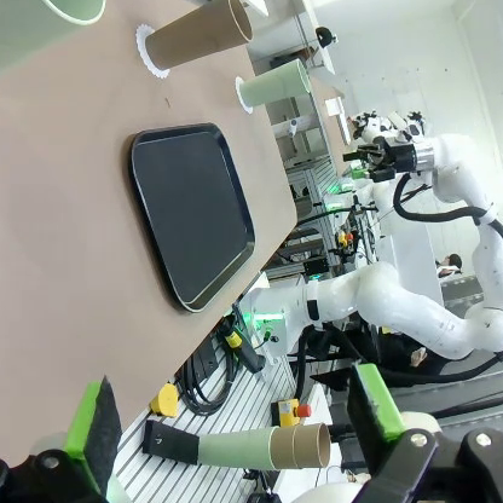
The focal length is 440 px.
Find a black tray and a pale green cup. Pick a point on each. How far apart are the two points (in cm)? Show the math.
Black tray: pixel (189, 192), depth ~ 67.9 cm
Pale green cup: pixel (285, 82), depth ~ 100.0 cm
Difference in the image plane ~ 34.6 cm
Depth difference = 100.0 - 67.9 = 32.1 cm
Total distance = sqrt(difference in the image plane**2 + depth difference**2) = sqrt(34.6**2 + 32.1**2) = 47.2 cm
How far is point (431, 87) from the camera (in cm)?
461.3
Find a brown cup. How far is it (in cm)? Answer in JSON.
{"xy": [219, 25], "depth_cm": 59.6}
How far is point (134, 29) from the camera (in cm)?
63.1
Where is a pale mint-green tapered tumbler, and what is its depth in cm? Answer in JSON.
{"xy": [6, 13], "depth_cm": 23.3}
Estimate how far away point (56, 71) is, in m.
0.451
